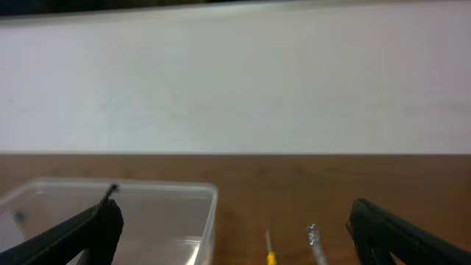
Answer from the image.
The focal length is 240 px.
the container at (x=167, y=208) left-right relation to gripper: Left.
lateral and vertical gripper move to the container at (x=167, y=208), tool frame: 3.9 in left; 7.1 in down.
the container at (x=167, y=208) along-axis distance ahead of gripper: 8.0 in.
